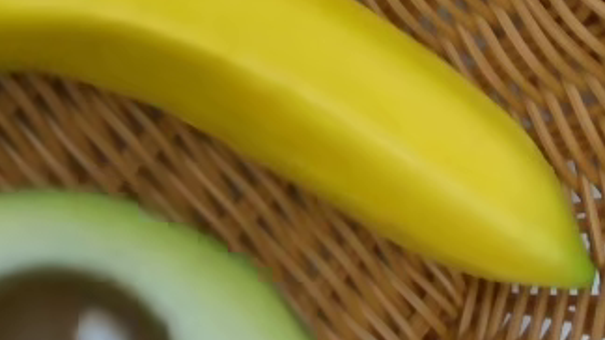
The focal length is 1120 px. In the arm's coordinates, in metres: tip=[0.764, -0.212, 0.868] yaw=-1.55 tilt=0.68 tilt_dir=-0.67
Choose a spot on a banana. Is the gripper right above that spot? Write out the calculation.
Banana: at (68, 14)
Where the gripper would land: (36, 261)
Offset right in the picture ≈ 0.004 m
Offset up in the picture ≈ 0.039 m
Picture right, in the arm's axes = (cos(yaw), sin(yaw)) = (cos(-1.55), sin(-1.55)) = (0.021, -1.000)
Picture up, in the arm's axes = (-sin(yaw), cos(yaw)) = (1.000, 0.021)
Move = offset right · picture right + offset up · picture up = 0.004 · (0.021, -1.000) + 0.039 · (1.000, 0.021) = (0.039, -0.003) m
Goal = tip + move = (0.764, -0.212) + (0.039, -0.003) = (0.803, -0.215) m
Distance to move = √(0.039² + (-0.003)²) = 0.039 m
Lined up (within 0.02 m)? 0.039 ≥ 0.02, so no
